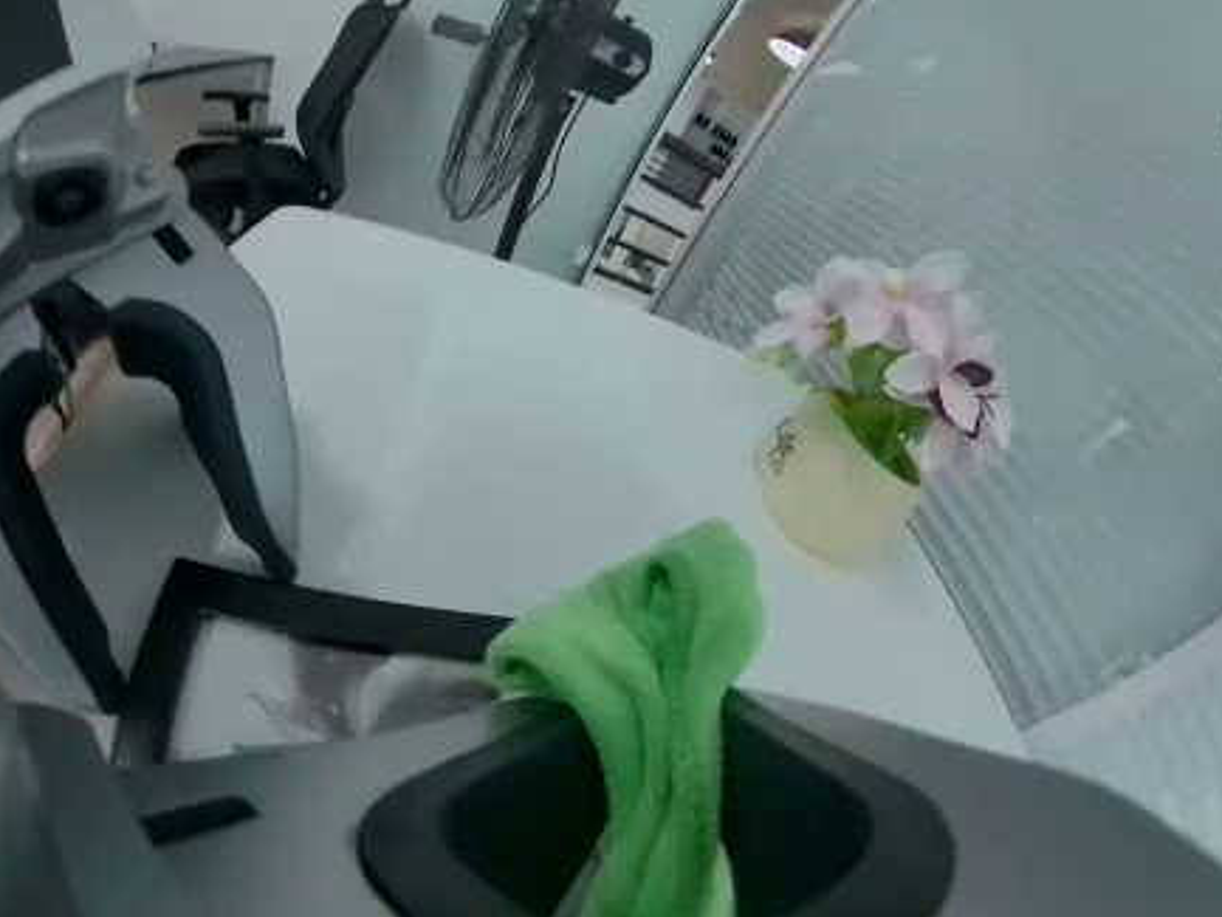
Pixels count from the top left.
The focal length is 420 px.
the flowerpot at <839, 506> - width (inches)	3
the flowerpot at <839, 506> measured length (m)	0.11
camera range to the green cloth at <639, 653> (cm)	10
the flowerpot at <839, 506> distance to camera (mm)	255
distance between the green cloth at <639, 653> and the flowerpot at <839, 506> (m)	0.20
